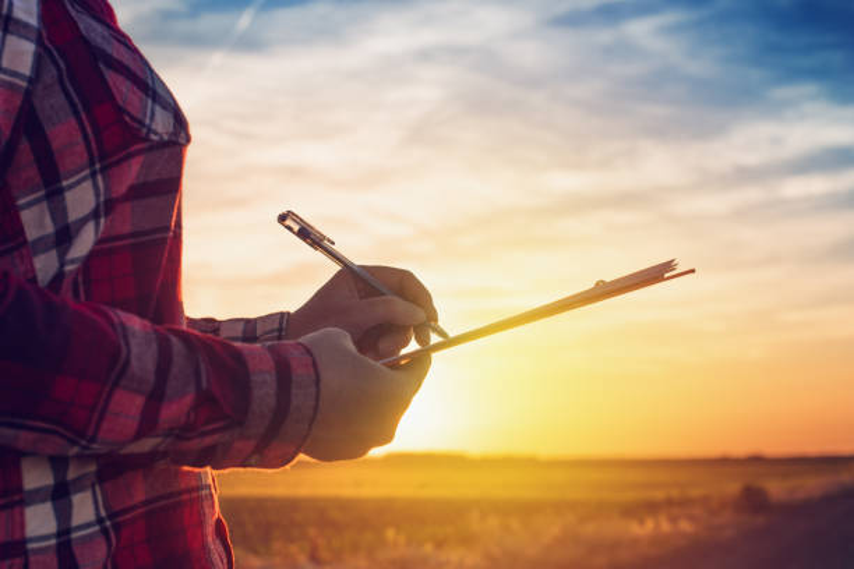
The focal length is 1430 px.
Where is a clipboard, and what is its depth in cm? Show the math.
Position in the image: (551, 307)
Edge pixels: (381, 363), (694, 271)
Apparent size = √((694 - 381)² + (363 - 271)²) = 326 px
Real size ≈ 29.0 cm
Depth = focal length × real size / apparent size = 1430 × 29.0 / 326 = 127.2 cm
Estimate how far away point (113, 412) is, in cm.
107.4
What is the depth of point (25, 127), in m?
1.130
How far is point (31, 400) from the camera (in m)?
1.053
